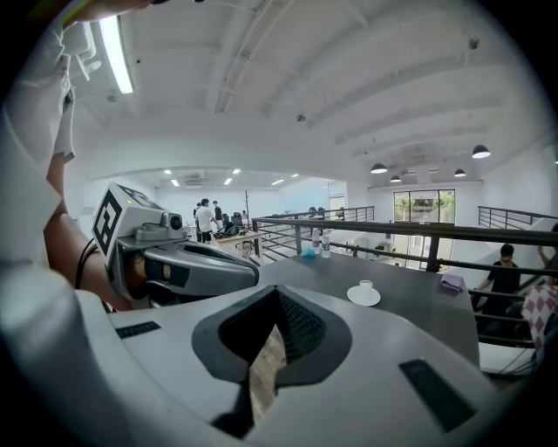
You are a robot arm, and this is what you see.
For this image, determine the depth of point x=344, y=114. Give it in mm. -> About 2967 millimeters from the camera.
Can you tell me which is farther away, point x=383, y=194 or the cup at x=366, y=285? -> Point x=383, y=194, by depth.
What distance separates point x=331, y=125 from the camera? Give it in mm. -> Looks like 3535 millimeters.
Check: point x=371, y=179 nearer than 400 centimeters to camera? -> nope
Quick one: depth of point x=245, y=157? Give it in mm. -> About 2818 millimeters from the camera.
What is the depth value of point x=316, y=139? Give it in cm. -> Point x=316, y=139 sits about 384.0 centimeters away.
